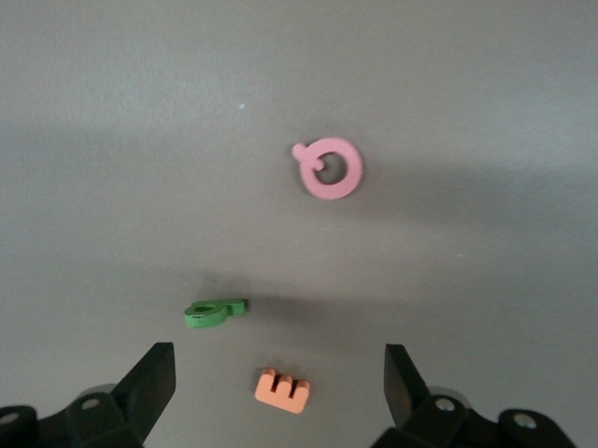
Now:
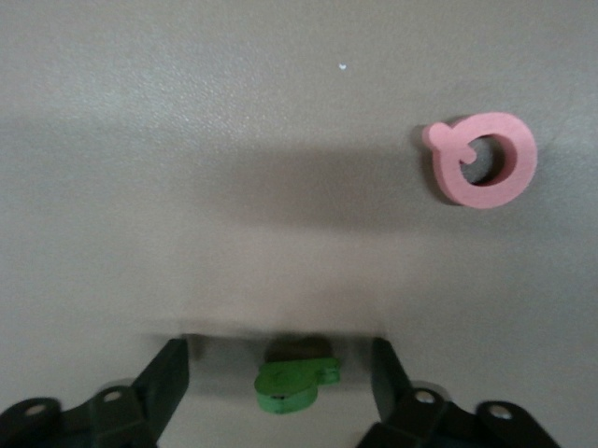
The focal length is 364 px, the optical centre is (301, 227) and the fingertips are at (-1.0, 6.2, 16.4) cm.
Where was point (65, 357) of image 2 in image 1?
[64, 295]
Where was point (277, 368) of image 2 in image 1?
[202, 303]
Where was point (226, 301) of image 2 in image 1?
[171, 257]
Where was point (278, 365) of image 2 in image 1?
[204, 301]
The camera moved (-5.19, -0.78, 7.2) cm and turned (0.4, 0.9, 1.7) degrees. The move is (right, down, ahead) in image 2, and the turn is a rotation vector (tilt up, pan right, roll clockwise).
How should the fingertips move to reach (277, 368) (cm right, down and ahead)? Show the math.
Same point in image 1: (202, 303)
Lens distortion: small
Without the rotation = (202, 303) rotated by (-0.4, -0.9, -1.7) degrees = (198, 309)
Shift in x = 198 - 277 = -79 px
Pixels from centre = 198 - 301 = -103 px
Depth = (focal length · move right - pixels from centre · move ahead) / shift = (364 · (-5.19) - (-103) · 7.2) / (-79) = (-1889.16 - (-741.6)) / (-79) = -1147.56 / (-79) = 14.5 cm
Right of the camera = (x - centre x) · depth / focal length = (277 - 301) · 14.5 / 364 = -1.0 cm
Down from the camera = (y - centre y) · depth / focal length = (368 - 227) · 14.5 / 364 = 5.6 cm
From the fingertips = (right, down, depth) - fingertips = (-1.0, 5.6, 14.5) - (-1.0, 6.2, 16.4) = (0.0, -0.6, -1.9) cm
Is that point where the fingertips would close? yes
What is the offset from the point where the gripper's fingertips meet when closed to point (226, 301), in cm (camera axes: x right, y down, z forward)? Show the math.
Same point in image 1: (171, 257)
Lens distortion: small
Without the rotation = (171, 257) rotated by (-0.4, -0.9, -1.7) degrees = (165, 264)
Shift in x = 165 - 226 = -61 px
Pixels from centre = 165 - 301 = -136 px
Depth = (focal length · move right - pixels from centre · move ahead) / shift = (364 · (-5.19) - (-136) · 7.2) / (-61) = (-1889.16 - (-979.2)) / (-61) = -909.96 / (-61) = 14.9 cm
Right of the camera = (x - centre x) · depth / focal length = (226 - 301) · 14.9 / 364 = -3.1 cm
Down from the camera = (y - centre y) · depth / focal length = (301 - 227) · 14.9 / 364 = 3.0 cm
From the fingertips = (right, down, depth) - fingertips = (-3.1, 3.0, 14.9) - (-1.0, 6.2, 16.4) = (-2.1, -3.2, -1.5) cm
Is that point where the fingertips would close? no
